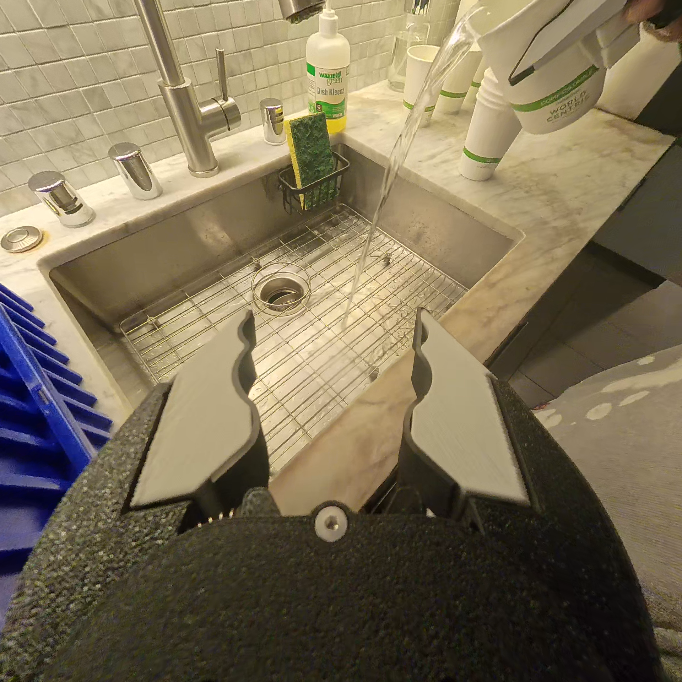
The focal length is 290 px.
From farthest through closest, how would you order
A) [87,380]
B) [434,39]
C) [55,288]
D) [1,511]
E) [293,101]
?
1. [434,39]
2. [293,101]
3. [55,288]
4. [87,380]
5. [1,511]

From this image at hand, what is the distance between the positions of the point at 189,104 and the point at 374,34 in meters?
0.51

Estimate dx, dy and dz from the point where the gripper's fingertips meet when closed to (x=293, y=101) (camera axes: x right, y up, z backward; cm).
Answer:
(-10.0, 49.6, -45.6)

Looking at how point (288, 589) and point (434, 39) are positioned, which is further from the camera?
point (434, 39)

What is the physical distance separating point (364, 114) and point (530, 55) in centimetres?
53.1

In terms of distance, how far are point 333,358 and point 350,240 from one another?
316 mm

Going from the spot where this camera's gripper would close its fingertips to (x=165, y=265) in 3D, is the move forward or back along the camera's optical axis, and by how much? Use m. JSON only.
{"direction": "forward", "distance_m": 0.362}

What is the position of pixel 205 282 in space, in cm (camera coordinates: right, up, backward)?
(-27.4, 11.8, -58.1)

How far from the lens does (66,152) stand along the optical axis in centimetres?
42.0

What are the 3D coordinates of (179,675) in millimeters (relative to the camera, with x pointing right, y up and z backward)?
(-21, -43, -37)

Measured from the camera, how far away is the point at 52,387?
194mm

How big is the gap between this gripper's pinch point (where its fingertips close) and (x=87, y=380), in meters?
0.30

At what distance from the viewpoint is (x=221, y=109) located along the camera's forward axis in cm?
44.9

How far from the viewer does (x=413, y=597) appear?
4.3cm

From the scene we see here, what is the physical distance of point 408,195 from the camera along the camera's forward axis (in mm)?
573

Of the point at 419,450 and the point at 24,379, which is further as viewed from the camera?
the point at 24,379

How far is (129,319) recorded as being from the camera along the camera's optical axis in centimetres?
51.9

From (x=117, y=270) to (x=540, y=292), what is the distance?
25.14 inches

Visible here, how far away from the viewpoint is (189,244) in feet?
1.70

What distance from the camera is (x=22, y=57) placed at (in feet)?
1.12

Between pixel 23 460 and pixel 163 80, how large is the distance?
48.7cm

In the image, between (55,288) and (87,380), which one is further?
(55,288)

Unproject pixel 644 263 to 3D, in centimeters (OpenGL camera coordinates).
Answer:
(168.5, 42.9, -159.0)

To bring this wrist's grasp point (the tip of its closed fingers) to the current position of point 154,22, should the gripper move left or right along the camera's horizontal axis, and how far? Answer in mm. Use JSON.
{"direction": "left", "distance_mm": 224}

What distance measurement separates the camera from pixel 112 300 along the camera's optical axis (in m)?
0.48

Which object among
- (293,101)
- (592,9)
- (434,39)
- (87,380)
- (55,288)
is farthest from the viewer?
(434,39)

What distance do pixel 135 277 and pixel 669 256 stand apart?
2.32 meters
